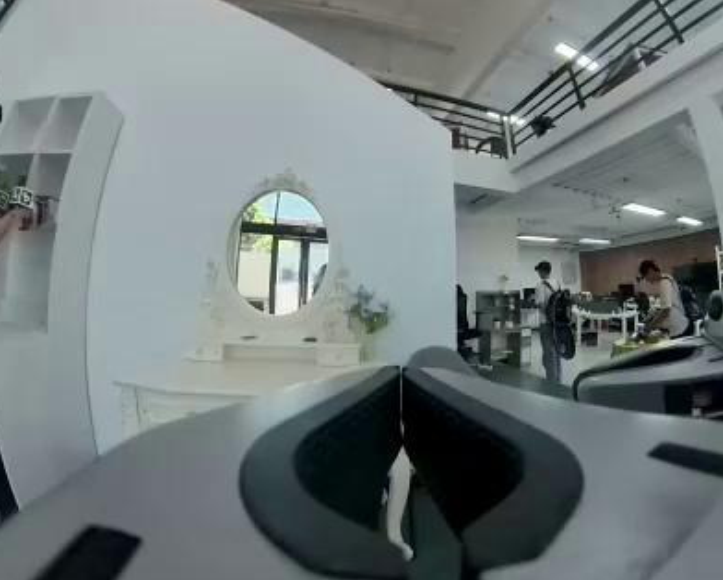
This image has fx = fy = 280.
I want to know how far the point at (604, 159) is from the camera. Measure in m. Approximately 2.02 metres.
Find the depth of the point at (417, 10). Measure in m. Approximately 3.01 metres.
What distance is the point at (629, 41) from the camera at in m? Approximately 1.32 metres.
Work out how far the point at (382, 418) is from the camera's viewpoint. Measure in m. Approximately 0.10 metres.
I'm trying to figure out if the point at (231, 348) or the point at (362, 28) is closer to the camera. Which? The point at (231, 348).
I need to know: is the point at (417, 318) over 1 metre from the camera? Yep.
